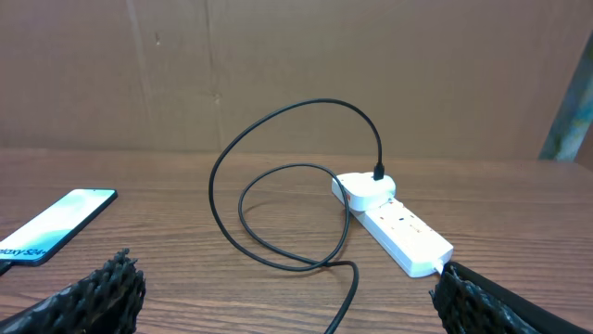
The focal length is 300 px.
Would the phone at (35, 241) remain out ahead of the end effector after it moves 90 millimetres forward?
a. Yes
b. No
a
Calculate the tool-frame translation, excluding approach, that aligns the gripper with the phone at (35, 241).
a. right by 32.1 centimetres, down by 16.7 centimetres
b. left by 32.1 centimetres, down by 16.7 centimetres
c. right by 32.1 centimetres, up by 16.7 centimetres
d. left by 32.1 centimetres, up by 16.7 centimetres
b
